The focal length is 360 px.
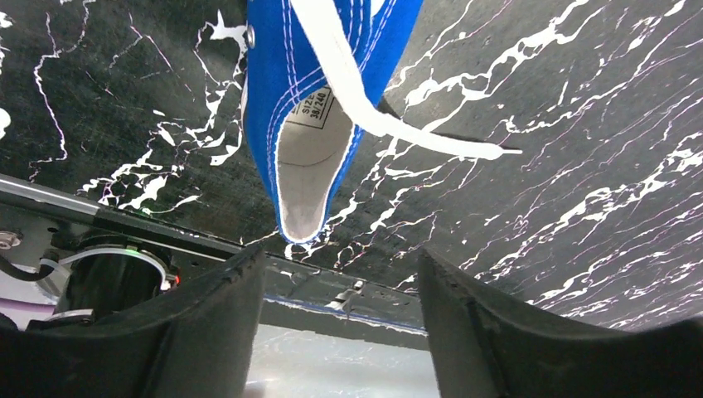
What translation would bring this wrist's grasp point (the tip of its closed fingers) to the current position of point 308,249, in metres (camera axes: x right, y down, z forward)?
(-0.030, 0.024, 0.170)

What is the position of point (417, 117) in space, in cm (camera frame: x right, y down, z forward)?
(4.6, -5.5, 23.0)

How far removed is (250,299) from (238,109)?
0.126 m

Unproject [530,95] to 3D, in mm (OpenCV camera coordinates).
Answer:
(120, -69, 229)

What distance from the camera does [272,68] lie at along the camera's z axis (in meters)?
0.130

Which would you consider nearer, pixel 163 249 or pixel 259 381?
pixel 163 249

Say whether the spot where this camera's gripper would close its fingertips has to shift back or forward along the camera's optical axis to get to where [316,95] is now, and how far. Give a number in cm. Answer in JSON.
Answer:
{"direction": "forward", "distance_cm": 4.9}

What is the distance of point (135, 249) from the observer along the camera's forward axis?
265 mm

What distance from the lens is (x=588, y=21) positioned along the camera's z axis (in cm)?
19.8

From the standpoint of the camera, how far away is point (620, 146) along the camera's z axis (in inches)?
10.89

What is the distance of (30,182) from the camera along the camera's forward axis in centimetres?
22.4

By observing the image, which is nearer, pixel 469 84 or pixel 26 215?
pixel 469 84

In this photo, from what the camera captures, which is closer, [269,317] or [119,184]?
[119,184]

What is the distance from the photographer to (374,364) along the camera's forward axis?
0.574 meters

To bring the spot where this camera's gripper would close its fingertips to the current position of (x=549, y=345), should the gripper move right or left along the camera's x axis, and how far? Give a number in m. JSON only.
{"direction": "right", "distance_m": 0.031}

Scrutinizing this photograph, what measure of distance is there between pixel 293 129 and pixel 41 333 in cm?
17.7

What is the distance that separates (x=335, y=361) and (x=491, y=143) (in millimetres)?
414

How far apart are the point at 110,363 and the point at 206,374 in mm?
38

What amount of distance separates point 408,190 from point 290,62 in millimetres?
175

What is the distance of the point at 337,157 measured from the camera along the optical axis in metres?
0.170

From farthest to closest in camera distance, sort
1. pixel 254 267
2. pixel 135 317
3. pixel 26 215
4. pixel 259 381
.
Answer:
pixel 259 381
pixel 26 215
pixel 254 267
pixel 135 317

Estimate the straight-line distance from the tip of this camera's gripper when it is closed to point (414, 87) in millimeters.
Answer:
116

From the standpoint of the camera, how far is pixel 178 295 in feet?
0.283

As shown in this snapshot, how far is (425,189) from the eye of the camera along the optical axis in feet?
0.924

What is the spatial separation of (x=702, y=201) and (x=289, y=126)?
0.419 metres

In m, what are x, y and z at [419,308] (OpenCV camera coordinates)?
(0.093, 0.131, 0.444)

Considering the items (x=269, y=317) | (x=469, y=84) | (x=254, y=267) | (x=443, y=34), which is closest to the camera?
(x=254, y=267)
